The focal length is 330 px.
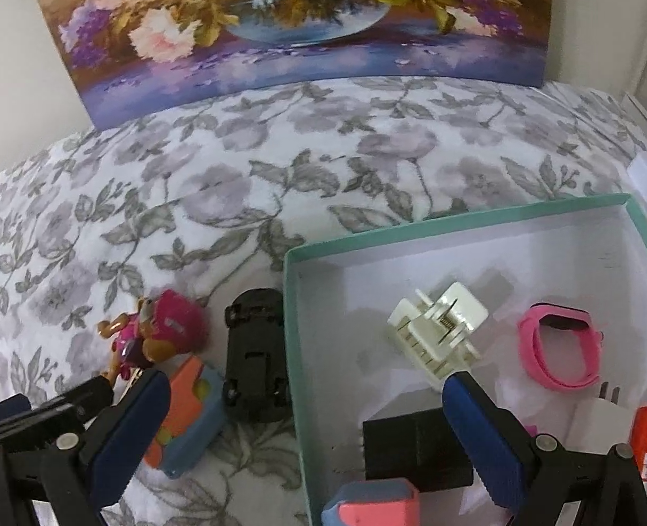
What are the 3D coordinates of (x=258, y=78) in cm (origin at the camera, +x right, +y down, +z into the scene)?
(-7.0, -20.9, 32.3)

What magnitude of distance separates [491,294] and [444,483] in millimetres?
117

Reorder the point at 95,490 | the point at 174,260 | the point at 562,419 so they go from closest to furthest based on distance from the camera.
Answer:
the point at 95,490, the point at 562,419, the point at 174,260

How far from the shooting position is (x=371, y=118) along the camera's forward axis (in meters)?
0.28

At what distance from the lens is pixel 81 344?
7.88 inches

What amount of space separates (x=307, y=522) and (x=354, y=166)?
245mm

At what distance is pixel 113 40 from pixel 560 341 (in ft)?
1.68

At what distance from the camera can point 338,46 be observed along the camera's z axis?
0.29m

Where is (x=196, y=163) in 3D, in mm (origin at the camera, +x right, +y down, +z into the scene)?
(-116, -92, 276)

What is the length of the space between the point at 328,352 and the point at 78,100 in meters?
0.48

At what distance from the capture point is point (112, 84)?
0.996 feet

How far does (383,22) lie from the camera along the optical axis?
270 mm

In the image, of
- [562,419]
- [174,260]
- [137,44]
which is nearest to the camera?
[562,419]

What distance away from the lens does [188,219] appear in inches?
9.39

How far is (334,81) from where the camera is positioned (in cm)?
32.2

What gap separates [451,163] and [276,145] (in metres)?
0.15

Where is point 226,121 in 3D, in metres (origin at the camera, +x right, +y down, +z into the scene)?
(-0.098, -0.147, 0.305)

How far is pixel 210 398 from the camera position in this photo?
0.16 metres

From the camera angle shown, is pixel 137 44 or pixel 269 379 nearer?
pixel 269 379

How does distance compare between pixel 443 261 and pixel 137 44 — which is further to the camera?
pixel 137 44

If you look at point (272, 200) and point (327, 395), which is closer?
point (327, 395)

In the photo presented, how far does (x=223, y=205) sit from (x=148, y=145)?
16.2cm

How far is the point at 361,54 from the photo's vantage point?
0.30 m
